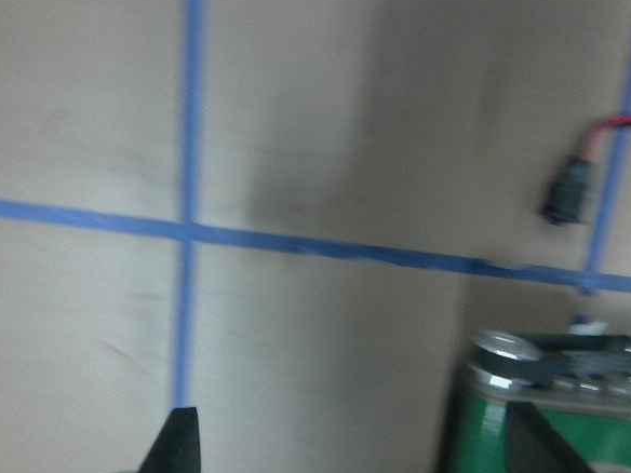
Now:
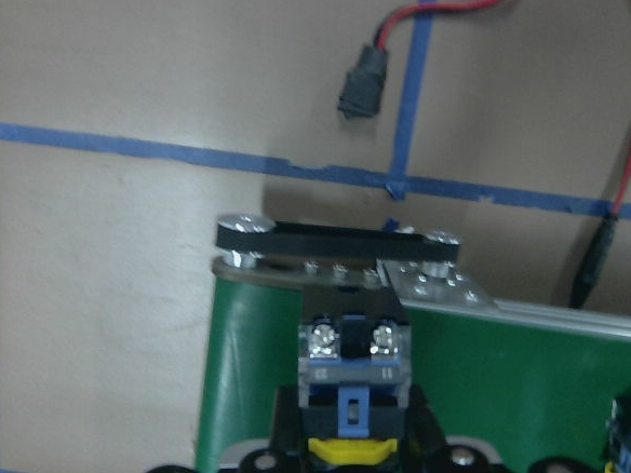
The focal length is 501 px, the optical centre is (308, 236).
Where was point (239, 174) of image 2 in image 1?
[440, 274]
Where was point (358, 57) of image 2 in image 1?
[561, 166]
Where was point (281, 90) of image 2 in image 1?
[488, 195]
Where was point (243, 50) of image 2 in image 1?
[456, 158]
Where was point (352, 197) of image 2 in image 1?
[546, 294]
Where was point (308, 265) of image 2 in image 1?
[557, 382]
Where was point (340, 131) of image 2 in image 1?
[541, 233]
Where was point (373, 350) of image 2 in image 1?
out of view
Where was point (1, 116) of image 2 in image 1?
[207, 220]
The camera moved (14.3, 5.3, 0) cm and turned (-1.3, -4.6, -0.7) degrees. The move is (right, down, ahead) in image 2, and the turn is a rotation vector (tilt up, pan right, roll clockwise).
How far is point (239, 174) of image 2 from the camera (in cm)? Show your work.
Same point in image 1: (440, 274)
Lens distortion: small
Without the rotation = (440, 274) rotated by (1.3, 4.6, 0.7) degrees = (483, 265)
Parallax in x = 483 - 239 = 244 px
Pixels from centre = 483 - 308 = 175 px
Depth = (focal length × move right - pixels from centre × move ahead) / parallax = (501 × 14.3 - 175 × 0) / 244 = (7164.3 - 0) / 244 = 7164.3 / 244 = 29.4 cm
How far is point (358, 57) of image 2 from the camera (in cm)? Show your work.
Same point in image 1: (561, 166)
Lens distortion: small
Without the rotation = (561, 166) rotated by (1.3, 4.6, 0.7) degrees = (616, 154)
Parallax in x = 616 - 358 = 258 px
Pixels from centre = 616 - 308 = 308 px
Depth = (focal length × move right - pixels from centre × move ahead) / parallax = (501 × 14.3 - 308 × 0) / 258 = (7164.3 - 0) / 258 = 7164.3 / 258 = 27.8 cm
